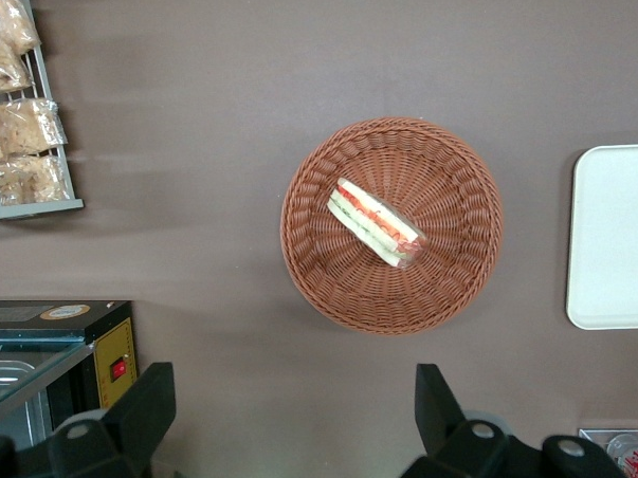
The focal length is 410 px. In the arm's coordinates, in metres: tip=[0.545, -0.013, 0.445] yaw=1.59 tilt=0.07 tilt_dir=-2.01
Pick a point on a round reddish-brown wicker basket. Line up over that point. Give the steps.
Round reddish-brown wicker basket: at (314, 270)
Going straight down, the gripper lands at: (336, 233)
Offset right in the picture ≈ -0.031 m
Offset up in the picture ≈ -0.051 m
Picture right, in the arm's axes = (cos(yaw), sin(yaw)) = (cos(1.59), sin(1.59)) = (-0.019, 1.000)
Picture up, in the arm's axes = (-sin(yaw), cos(yaw)) = (-1.000, -0.019)
Move = offset right · picture right + offset up · picture up = -0.031 · (-0.019, 1.000) + (-0.051) · (-1.000, -0.019) = (0.052, -0.030) m
New position = tip + move = (0.545, -0.013) + (0.052, -0.030) = (0.597, -0.043) m
Distance to move = √(0.052² + (-0.030)²) = 0.060 m
Lined up before moving (within 0.02 m)? 0.060 ≥ 0.02, so no
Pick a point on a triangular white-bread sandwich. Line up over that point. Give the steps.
Triangular white-bread sandwich: at (378, 220)
Going straight down, the gripper lands at: (336, 233)
Offset right in the picture ≈ 0.055 m
Offset up in the picture ≈ 0.026 m
Picture right, in the arm's axes = (cos(yaw), sin(yaw)) = (cos(1.59), sin(1.59)) = (-0.019, 1.000)
Picture up, in the arm's axes = (-sin(yaw), cos(yaw)) = (-1.000, -0.019)
Move = offset right · picture right + offset up · picture up = 0.055 · (-0.019, 1.000) + 0.026 · (-1.000, -0.019) = (-0.027, 0.055) m
New position = tip + move = (0.545, -0.013) + (-0.027, 0.055) = (0.518, 0.042) m
Distance to move = √((-0.027)² + 0.055²) = 0.061 m
Lined up before moving (within 0.02 m)? 0.061 ≥ 0.02, so no
